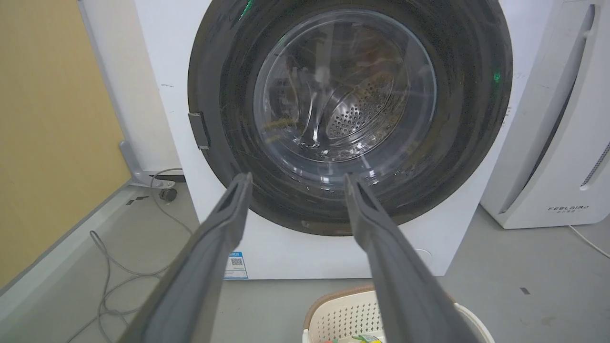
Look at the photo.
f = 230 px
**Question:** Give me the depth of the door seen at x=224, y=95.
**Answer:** Approximately 36.0 cm.

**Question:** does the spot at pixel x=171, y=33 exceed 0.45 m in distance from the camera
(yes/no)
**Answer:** No.

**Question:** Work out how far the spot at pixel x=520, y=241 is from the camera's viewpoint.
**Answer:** Approximately 71.9 cm.

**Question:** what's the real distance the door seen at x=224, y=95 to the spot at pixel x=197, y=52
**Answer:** Approximately 6.8 cm.

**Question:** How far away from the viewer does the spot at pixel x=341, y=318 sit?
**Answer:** Approximately 47.3 cm.

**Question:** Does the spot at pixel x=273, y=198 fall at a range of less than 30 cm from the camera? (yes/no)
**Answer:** No.

